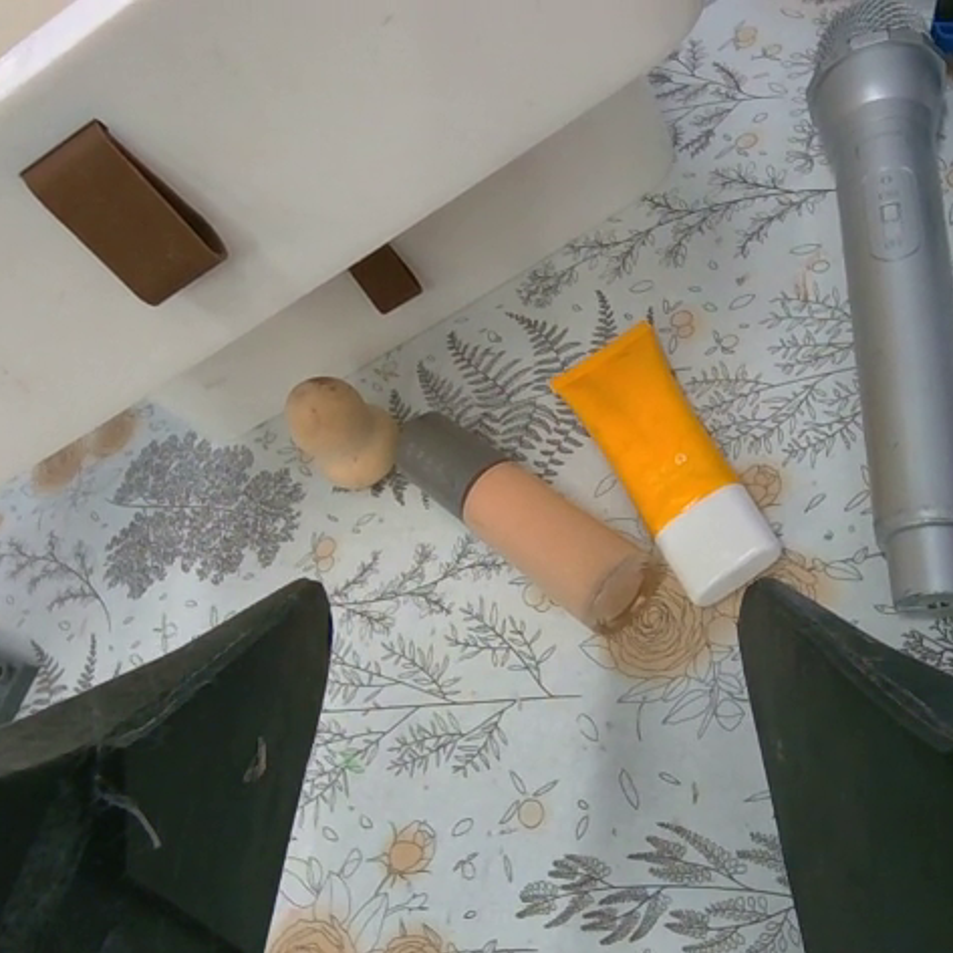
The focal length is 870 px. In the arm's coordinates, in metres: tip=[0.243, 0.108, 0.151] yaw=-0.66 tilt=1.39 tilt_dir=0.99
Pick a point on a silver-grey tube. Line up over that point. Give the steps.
Silver-grey tube: at (877, 87)
Going straight down, the gripper lands at: (738, 758)
Offset right in the picture ≈ 0.084 m
Offset up in the picture ≈ 0.216 m
Picture right, in the arm's axes = (cos(yaw), sin(yaw)) = (cos(-0.66), sin(-0.66)) = (0.790, -0.613)
Picture up, in the arm's axes = (-sin(yaw), cos(yaw)) = (0.613, 0.790)
Move = offset right × picture right + offset up × picture up = 0.084 × (0.790, -0.613) + 0.216 × (0.613, 0.790) = (0.199, 0.119) m
Target = tip + move = (0.243, 0.108) + (0.199, 0.119) = (0.442, 0.227) m
Distance to move = √(0.199² + 0.119²) = 0.232 m
Lined up already (within 0.02 m)? 0.232 ≥ 0.02, so no
